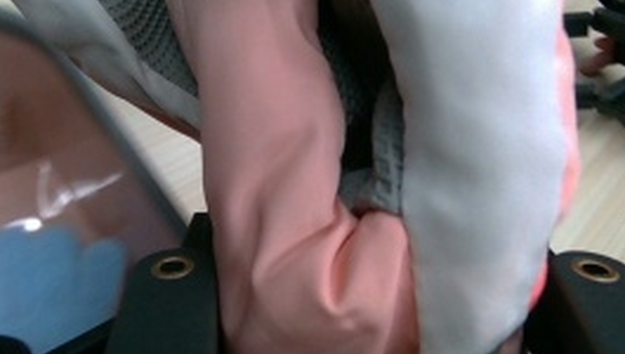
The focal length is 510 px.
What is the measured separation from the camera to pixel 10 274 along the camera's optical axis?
22.7 centimetres

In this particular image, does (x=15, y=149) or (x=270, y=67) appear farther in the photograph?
(x=15, y=149)

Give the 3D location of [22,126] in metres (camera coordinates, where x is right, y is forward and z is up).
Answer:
(-0.136, 0.236, 0.024)

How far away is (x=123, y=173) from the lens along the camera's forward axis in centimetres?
19.8

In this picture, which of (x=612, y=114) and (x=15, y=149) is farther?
(x=612, y=114)

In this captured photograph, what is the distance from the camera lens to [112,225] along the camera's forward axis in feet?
0.801

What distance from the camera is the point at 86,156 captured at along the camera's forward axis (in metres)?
0.223

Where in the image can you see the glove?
(371, 164)

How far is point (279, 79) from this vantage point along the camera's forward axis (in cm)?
6.9

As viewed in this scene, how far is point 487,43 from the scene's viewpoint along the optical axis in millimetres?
57

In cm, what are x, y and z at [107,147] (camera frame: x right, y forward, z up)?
(-8.0, 19.7, 1.2)

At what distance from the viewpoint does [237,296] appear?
71 mm

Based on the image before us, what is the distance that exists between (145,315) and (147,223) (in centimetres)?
14.9

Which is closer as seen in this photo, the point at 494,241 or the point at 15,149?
the point at 494,241

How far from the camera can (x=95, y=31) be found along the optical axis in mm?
79

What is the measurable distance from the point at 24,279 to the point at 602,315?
23.4 cm

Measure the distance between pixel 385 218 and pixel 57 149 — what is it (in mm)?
220
